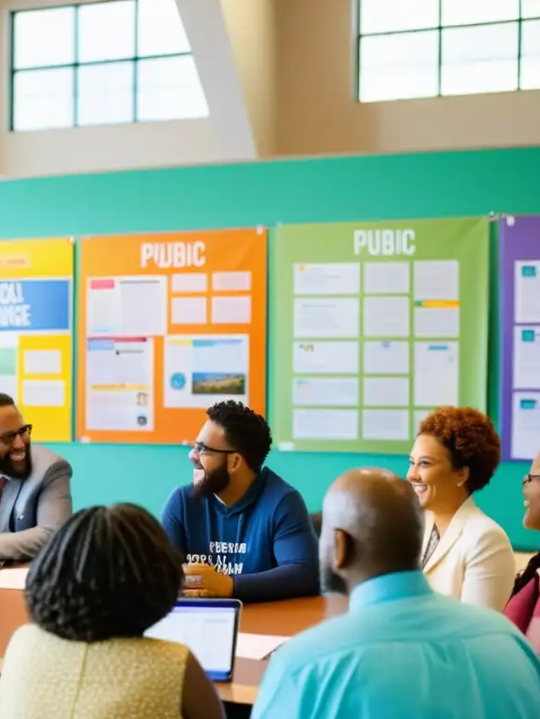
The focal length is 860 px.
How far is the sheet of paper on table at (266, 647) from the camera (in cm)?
198.8
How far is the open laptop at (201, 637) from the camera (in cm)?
185.7
